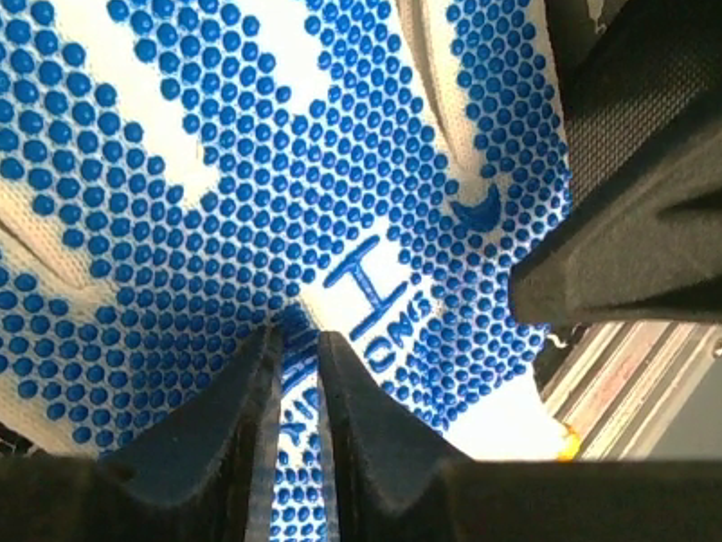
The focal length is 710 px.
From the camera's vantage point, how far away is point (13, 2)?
92 mm

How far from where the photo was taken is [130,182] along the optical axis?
111mm

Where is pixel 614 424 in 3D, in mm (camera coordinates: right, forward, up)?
(100, 289, -61)

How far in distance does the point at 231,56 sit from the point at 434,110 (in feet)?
0.174

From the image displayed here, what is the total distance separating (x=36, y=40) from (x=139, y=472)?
0.063 metres

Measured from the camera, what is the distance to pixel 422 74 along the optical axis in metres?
0.149

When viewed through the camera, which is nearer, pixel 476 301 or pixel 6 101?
pixel 6 101

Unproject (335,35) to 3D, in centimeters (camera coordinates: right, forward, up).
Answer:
(-0.5, 12.9, 4.3)

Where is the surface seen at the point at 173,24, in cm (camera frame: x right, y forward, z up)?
(-2.9, 10.8, 3.9)

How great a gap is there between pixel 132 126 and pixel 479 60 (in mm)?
78

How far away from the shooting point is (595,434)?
283mm

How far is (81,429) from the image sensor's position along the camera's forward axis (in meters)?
0.119

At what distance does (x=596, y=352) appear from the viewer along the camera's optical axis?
26.3cm

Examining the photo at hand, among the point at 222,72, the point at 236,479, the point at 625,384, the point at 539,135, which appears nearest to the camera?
the point at 236,479

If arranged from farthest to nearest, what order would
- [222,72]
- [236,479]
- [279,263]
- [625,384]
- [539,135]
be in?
[625,384] > [539,135] > [279,263] > [222,72] > [236,479]

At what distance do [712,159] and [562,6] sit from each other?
77 millimetres

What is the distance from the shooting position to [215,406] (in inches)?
3.87

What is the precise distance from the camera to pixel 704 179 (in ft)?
0.435

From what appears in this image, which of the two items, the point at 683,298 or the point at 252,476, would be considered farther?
the point at 683,298

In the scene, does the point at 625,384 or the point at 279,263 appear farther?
the point at 625,384

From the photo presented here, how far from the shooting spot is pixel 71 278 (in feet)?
0.361

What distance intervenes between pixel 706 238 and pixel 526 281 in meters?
0.034

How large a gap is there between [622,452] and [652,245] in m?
0.185
